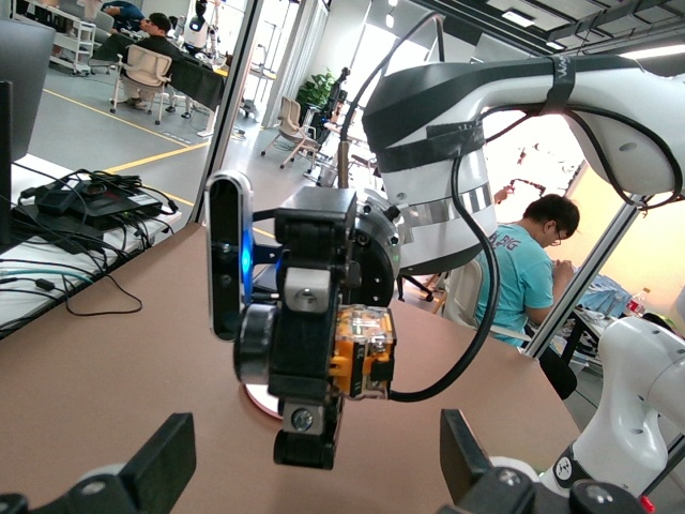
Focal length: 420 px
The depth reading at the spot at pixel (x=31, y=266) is 0.847 m.
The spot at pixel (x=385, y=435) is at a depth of 0.807 m.
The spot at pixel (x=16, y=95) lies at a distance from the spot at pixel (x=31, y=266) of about 0.486 m.
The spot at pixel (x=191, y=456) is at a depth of 0.146 m.
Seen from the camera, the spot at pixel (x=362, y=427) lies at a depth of 0.800 m.
